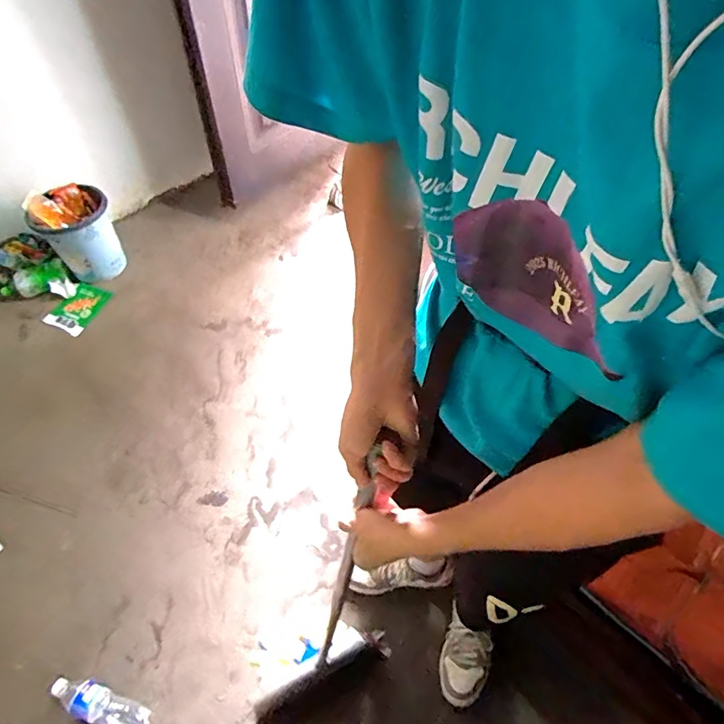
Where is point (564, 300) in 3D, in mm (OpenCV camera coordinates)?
(118, -35, 279)

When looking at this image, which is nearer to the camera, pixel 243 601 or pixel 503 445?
pixel 503 445

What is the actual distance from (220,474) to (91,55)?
1350mm

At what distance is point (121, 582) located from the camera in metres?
1.131

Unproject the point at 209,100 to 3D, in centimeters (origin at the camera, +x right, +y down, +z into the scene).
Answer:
(-45.4, -77.7, 142.6)

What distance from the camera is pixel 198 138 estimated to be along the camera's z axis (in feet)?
6.812

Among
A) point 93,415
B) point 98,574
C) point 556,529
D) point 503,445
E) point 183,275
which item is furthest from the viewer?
point 183,275

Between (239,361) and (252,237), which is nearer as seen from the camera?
(239,361)

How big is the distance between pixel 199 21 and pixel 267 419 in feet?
3.582

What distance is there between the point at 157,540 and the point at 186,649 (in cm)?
26.3

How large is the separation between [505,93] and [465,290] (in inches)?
5.45

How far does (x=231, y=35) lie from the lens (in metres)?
1.348

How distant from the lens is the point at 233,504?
4.106 ft

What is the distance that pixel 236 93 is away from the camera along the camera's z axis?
1.457 meters

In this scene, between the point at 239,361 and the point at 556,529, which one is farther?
the point at 239,361

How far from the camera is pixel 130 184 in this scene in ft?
5.727

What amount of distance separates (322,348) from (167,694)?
3.083ft

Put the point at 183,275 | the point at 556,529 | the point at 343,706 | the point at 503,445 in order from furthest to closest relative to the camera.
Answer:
the point at 183,275
the point at 343,706
the point at 503,445
the point at 556,529

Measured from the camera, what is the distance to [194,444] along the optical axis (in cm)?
135.1

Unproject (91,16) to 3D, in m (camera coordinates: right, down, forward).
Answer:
(-0.810, -1.034, 1.436)

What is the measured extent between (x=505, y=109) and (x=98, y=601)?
1.292 metres

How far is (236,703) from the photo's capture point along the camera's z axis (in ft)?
3.306

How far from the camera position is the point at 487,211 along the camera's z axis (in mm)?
283
